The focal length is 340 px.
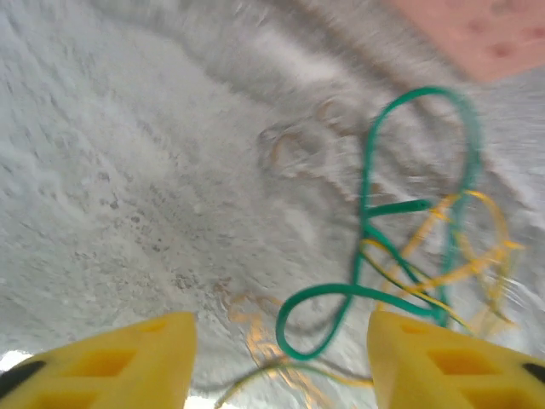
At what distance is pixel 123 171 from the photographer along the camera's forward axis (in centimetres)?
11.3

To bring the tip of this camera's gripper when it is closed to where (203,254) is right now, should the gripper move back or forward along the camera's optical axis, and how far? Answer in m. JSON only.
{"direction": "forward", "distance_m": 0.028}

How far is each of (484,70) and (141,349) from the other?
16.6 centimetres

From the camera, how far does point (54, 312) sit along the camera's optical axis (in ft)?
0.352

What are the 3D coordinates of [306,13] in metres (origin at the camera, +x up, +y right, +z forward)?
(0.077, 0.012, 0.133)

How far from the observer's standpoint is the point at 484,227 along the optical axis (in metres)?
0.159

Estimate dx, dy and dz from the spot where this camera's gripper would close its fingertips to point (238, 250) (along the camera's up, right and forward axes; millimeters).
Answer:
(18, -15, 32)

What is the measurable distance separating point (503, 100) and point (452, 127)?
0.116 ft

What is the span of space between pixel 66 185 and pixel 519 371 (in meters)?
0.129

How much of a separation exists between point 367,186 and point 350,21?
0.069 m

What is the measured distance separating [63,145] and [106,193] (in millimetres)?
20

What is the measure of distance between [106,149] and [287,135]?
6.5 cm

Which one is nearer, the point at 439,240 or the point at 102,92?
the point at 102,92

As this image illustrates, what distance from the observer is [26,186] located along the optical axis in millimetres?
105

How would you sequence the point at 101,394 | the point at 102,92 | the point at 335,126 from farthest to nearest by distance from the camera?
1. the point at 335,126
2. the point at 102,92
3. the point at 101,394

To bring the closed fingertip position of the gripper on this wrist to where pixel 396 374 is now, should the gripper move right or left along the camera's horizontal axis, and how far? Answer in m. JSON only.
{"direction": "right", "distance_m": 0.025}

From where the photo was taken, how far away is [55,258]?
0.353 ft

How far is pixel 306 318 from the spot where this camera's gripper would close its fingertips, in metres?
0.042

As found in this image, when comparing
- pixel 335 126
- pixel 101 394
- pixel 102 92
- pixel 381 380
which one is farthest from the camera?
pixel 335 126

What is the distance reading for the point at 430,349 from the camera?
7.0 cm

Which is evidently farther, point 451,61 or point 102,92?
point 451,61

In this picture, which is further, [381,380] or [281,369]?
[281,369]

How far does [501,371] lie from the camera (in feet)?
0.200

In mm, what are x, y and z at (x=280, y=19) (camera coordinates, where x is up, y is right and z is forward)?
(73, 2, 130)

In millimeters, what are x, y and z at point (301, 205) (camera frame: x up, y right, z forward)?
(0, 10, 132)

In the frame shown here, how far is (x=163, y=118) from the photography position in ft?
0.384

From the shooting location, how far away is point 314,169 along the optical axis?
0.439ft
